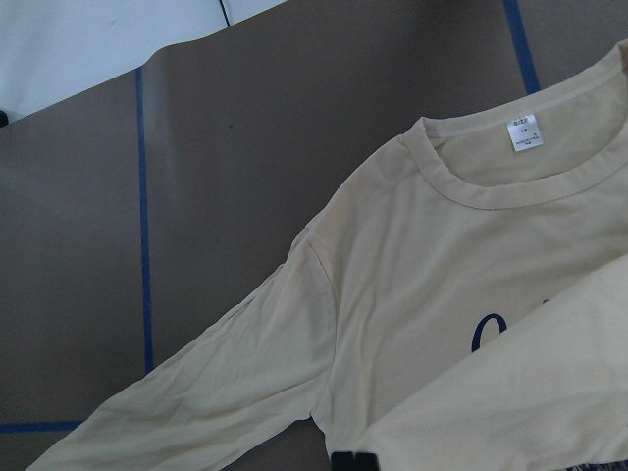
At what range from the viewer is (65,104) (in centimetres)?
58.6

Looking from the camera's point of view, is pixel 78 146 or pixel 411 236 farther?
pixel 78 146

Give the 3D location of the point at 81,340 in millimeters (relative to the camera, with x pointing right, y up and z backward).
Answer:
(-261, -118, -506)

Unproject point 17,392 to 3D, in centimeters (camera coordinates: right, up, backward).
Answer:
(-35.3, -18.7, -53.5)

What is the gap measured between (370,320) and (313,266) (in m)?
0.066

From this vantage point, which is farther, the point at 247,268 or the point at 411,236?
the point at 247,268

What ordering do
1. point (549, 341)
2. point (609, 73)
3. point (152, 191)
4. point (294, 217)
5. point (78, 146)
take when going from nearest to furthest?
1. point (549, 341)
2. point (609, 73)
3. point (294, 217)
4. point (152, 191)
5. point (78, 146)

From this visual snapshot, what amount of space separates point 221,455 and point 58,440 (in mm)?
219

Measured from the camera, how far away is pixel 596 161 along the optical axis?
32.8 centimetres

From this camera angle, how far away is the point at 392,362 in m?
0.362

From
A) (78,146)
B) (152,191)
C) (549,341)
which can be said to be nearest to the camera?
(549,341)

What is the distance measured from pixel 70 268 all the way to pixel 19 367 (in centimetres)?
13.7

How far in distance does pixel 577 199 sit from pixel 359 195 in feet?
0.545

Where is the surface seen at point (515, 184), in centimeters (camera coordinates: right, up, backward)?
(15.2, 3.7, -34.5)

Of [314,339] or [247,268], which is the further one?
[247,268]

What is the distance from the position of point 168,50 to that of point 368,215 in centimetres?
32.1

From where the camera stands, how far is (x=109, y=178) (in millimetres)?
530

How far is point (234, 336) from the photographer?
1.378ft

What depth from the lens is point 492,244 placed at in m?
0.347

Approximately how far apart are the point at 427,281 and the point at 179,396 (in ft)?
0.848

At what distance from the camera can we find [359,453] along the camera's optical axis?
157 mm

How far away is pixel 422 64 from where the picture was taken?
0.396 meters

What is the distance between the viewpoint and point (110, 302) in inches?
19.60
